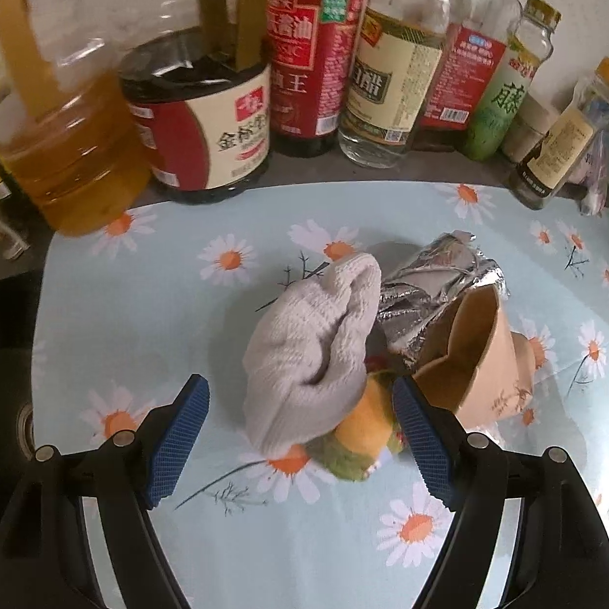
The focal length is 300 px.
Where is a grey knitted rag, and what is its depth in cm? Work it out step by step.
Pixel: (312, 346)
Edges: (247, 344), (364, 363)
Span in pixels = sqrt((364 - 247)^2 + (363 - 344)^2) = 119 px
Actual span: about 5.0 cm
Distance from the camera = focal length * actual span / span in pixels = 300 * 5.0 / 119 = 12.6 cm
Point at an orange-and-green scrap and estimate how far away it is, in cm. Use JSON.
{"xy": [361, 435], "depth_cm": 14.0}
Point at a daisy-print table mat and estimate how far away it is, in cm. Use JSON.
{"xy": [145, 317], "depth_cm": 18.0}
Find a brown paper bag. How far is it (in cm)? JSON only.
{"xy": [478, 366], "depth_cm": 11.1}
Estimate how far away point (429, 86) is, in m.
0.159
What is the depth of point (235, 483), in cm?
14.9
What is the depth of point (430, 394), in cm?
13.3
